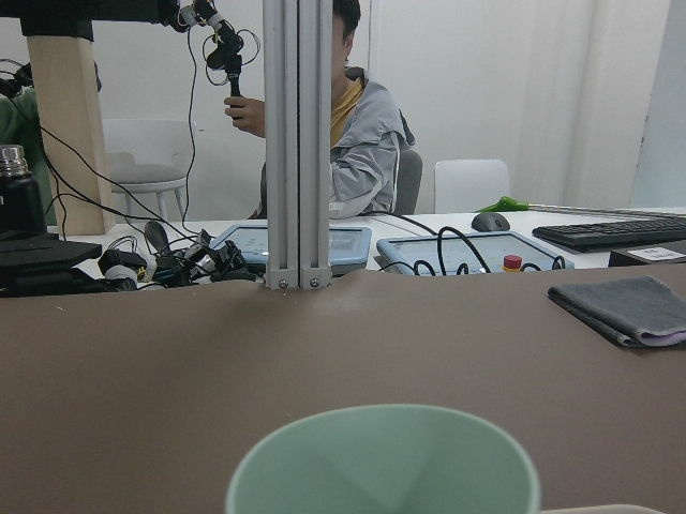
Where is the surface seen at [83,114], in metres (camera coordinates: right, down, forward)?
(-0.530, -0.297, 1.012)

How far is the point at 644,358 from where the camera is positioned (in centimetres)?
40.7

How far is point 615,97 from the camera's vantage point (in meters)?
2.013

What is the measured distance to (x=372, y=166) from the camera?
123.1cm

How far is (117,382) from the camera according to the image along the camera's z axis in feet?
1.178

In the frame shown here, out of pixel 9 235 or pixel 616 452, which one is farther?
pixel 9 235

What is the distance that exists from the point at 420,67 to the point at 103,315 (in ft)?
7.253

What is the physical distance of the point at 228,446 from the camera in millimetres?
298

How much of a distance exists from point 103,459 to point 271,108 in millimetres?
324

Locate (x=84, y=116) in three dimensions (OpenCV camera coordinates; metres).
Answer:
(-0.528, -0.293, 1.014)

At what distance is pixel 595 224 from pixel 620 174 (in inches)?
43.74

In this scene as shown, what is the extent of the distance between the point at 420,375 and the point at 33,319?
351mm

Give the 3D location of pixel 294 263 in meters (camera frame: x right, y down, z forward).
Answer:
(-0.051, 0.004, 0.516)

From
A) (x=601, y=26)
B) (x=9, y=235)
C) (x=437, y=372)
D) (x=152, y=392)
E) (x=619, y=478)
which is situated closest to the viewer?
(x=619, y=478)

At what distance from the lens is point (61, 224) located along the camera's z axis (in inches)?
41.45

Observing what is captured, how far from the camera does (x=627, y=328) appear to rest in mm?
428

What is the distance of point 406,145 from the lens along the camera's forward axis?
1.318 metres

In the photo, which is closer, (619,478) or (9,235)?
(619,478)

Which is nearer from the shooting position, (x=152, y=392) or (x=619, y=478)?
(x=619, y=478)

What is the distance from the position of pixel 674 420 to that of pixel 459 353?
15.1cm

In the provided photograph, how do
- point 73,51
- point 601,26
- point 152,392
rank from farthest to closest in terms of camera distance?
point 601,26 → point 73,51 → point 152,392

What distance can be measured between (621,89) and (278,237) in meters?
1.996

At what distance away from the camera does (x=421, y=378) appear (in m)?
0.373
